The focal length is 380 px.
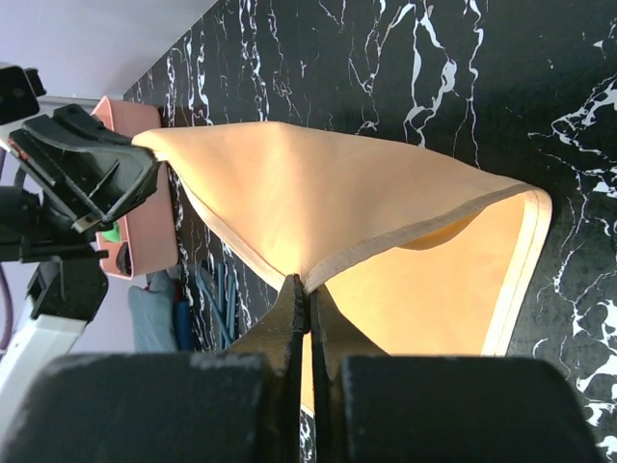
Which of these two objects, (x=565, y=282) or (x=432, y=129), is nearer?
(x=565, y=282)

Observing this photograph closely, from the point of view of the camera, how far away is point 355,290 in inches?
13.39

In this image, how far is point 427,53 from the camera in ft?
0.885

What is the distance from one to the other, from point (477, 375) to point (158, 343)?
28.57 inches

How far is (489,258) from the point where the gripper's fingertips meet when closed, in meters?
0.164

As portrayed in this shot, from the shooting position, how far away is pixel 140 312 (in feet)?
2.321

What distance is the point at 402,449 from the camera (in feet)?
0.097

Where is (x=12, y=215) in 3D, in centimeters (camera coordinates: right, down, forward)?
(-28.1, -1.9, 35.0)

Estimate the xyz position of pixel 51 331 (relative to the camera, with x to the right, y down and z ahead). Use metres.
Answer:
(-0.274, 0.100, 0.392)

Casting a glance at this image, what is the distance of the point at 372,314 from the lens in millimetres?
332

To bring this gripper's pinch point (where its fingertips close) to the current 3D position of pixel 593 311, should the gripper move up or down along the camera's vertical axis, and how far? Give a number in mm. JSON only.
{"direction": "down", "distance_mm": 24}

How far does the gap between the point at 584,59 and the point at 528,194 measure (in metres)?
0.076

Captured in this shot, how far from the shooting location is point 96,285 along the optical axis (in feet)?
1.334

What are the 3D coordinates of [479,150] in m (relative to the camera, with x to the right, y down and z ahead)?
(0.112, -0.056, 0.251)

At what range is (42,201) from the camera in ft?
1.215

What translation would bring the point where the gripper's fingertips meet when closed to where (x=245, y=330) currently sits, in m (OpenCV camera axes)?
(-0.092, 0.112, 0.376)

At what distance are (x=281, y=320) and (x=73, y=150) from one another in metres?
0.302

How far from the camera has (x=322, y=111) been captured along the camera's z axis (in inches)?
14.06

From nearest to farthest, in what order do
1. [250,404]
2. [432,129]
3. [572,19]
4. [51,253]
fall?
[250,404] → [572,19] → [432,129] → [51,253]

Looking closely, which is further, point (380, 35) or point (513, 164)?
point (380, 35)

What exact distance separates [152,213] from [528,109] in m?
0.578

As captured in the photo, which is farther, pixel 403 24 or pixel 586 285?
pixel 403 24

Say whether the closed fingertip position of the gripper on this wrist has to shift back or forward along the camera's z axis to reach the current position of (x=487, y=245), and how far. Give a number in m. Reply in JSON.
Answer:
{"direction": "forward", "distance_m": 0.107}

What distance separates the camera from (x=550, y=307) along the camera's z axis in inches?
9.05

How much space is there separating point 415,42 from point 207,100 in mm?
335

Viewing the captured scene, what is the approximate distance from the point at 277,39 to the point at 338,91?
0.112m

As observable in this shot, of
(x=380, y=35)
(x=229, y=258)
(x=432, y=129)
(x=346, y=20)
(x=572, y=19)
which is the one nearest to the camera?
(x=572, y=19)
